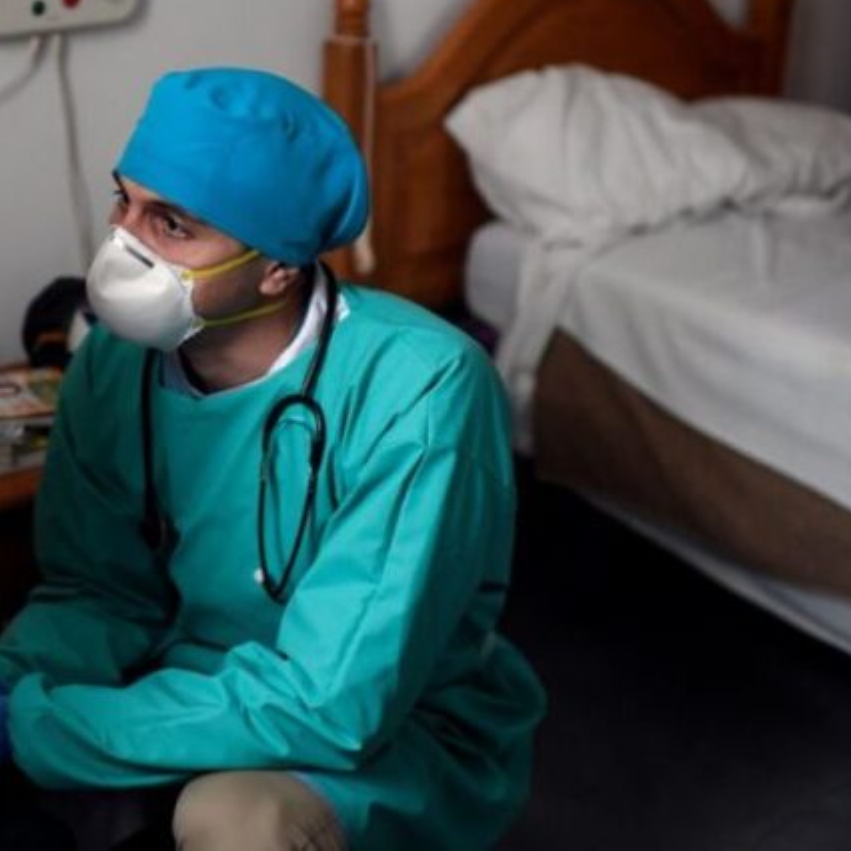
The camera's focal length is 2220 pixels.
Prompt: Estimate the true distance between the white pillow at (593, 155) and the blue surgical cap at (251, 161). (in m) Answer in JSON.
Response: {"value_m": 1.27}

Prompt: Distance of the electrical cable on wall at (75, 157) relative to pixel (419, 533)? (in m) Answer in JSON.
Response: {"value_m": 1.01}

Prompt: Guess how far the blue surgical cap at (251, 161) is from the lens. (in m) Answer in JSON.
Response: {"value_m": 2.30}

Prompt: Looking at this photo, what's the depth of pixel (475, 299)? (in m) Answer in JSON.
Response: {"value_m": 3.55}

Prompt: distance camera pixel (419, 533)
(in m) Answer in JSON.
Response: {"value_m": 2.24}

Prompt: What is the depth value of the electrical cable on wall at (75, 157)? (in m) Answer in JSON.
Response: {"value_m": 3.06}

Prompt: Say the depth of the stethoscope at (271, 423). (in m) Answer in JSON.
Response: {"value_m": 2.36}

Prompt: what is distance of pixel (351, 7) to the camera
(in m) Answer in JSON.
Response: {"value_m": 3.24}

